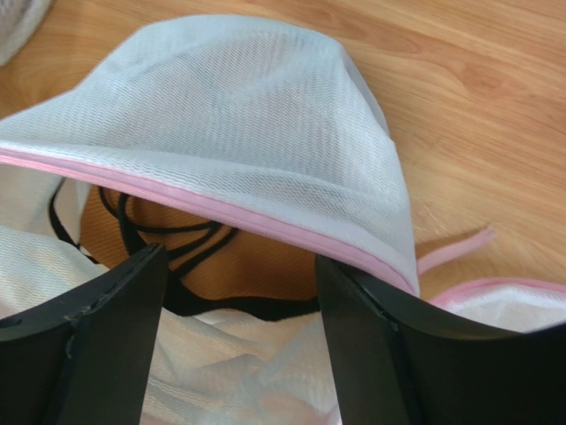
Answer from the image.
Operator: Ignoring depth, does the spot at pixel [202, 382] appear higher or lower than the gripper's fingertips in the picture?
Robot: lower
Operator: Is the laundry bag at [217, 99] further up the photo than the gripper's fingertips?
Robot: yes
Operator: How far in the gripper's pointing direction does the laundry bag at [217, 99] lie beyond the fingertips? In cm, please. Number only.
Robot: 3.3
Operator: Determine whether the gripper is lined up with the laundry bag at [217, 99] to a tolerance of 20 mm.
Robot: no
